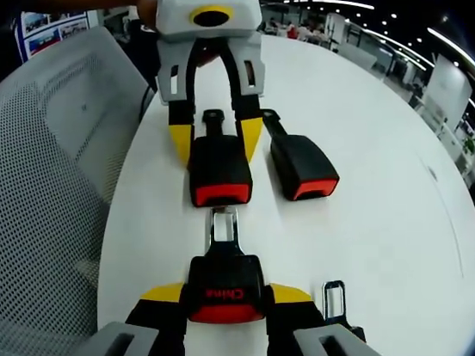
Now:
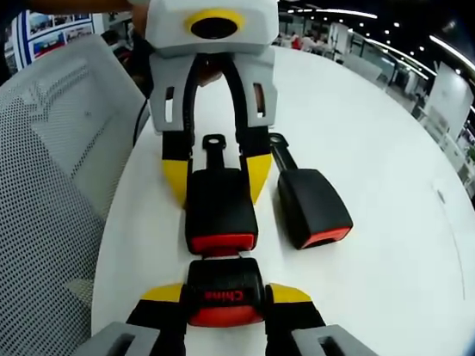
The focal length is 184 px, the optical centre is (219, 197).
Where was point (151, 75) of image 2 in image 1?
[159, 56]
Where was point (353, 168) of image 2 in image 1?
[341, 140]
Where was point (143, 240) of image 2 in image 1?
[150, 197]
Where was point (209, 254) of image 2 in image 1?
[210, 204]
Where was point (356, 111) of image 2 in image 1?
[348, 93]
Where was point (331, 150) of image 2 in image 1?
[321, 124]
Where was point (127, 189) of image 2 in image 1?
[135, 158]
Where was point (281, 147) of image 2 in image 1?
[273, 120]
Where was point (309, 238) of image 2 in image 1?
[299, 187]
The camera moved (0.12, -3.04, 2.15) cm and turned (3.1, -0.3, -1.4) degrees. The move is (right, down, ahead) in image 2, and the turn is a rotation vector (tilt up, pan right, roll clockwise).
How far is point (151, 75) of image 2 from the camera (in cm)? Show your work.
In image 1: (159, 56)
Lens distortion: too large to triangulate
Depth ≈ 10.8 cm
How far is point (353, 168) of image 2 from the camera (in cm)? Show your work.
In image 1: (341, 140)
Lens distortion: too large to triangulate
Depth ≈ 20.7 cm
